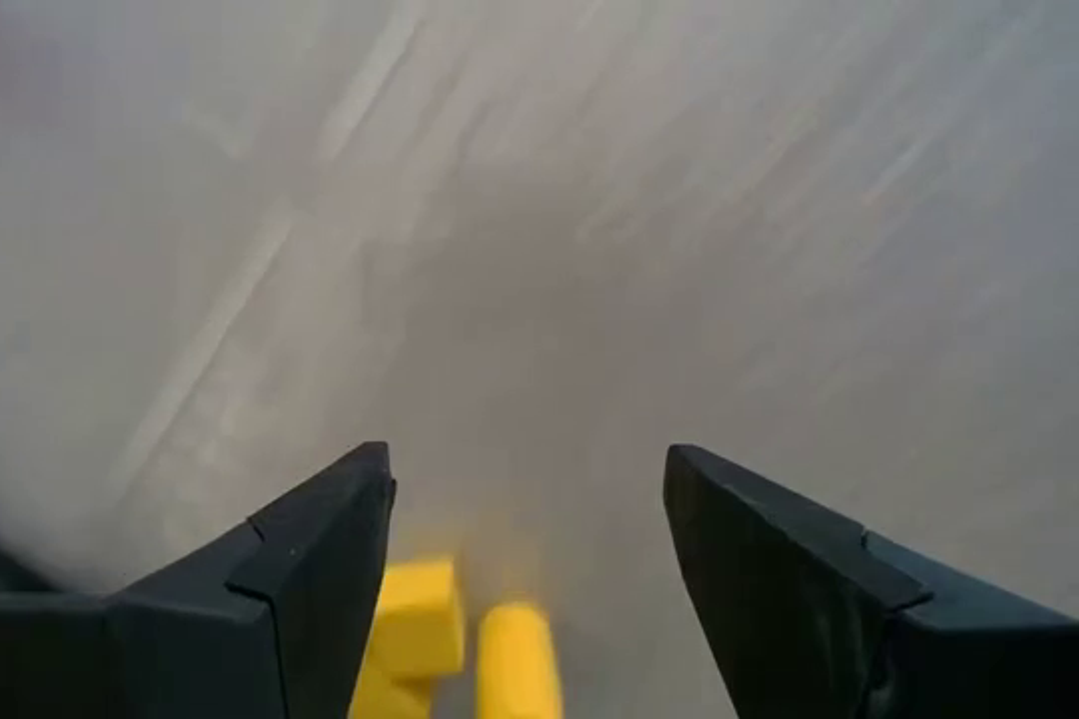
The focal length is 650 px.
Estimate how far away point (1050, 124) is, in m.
0.205
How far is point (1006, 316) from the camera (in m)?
0.221
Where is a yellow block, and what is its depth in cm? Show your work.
Position in the image: (518, 682)
Edge pixels: (478, 661), (554, 661)
Span in pixels = 554 - 478 = 76 px
Real span ≈ 2.7 cm
Distance from the camera = focal length · real span / span in pixels = 650 · 2.7 / 76 = 23.1 cm
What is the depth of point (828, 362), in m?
0.228
